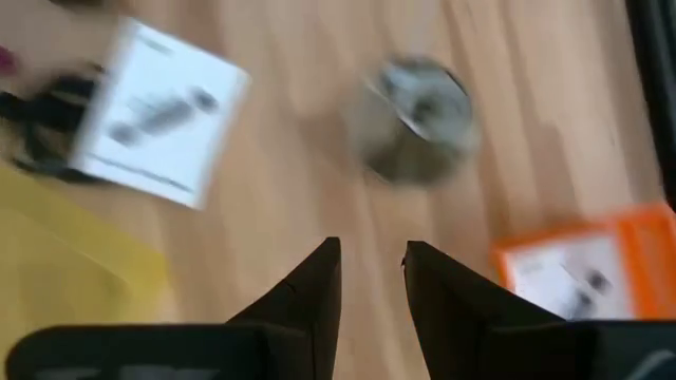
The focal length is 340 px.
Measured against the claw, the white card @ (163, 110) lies left.
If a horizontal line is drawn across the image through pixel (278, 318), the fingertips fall above it.
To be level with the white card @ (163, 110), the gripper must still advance 6.7 inches.
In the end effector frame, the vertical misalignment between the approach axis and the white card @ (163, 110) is 0.9 inches up.
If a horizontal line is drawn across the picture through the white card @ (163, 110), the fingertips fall below it.
